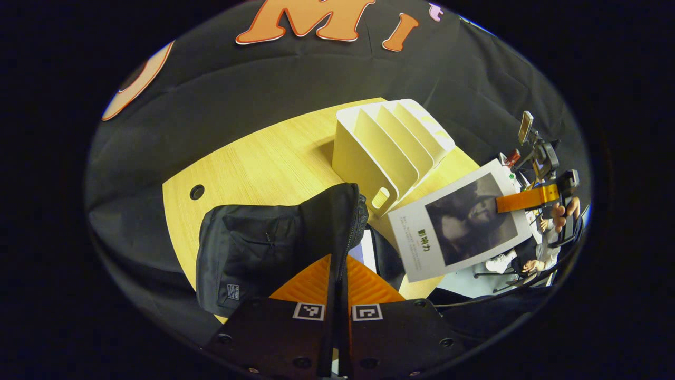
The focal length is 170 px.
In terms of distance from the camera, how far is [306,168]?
47.8 centimetres

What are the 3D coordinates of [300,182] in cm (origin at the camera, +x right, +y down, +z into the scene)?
(-9.9, -3.5, 45.1)

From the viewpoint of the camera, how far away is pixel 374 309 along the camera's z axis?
0.200ft

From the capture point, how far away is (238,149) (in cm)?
52.6

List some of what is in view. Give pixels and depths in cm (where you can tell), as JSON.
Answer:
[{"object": "cream bookshelf", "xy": [390, 148]}, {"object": "black schoolbag", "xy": [253, 248]}, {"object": "seated person", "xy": [535, 258]}, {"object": "table", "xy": [263, 163], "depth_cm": 48.5}]

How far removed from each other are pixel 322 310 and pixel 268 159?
517mm

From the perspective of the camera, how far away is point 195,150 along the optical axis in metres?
0.442

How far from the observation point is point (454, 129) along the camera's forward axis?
31.26 inches

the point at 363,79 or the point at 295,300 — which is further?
the point at 363,79

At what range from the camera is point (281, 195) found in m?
0.427

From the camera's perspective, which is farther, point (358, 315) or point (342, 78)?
point (342, 78)

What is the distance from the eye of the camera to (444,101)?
0.639m

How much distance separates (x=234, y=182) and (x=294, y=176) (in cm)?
19.5

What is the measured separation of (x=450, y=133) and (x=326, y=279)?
114.8cm

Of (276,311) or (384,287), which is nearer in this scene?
(276,311)

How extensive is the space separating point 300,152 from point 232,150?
0.898ft

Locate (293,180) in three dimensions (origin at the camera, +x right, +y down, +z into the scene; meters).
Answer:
(-0.119, -0.043, 0.454)

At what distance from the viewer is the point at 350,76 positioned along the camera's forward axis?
0.548m
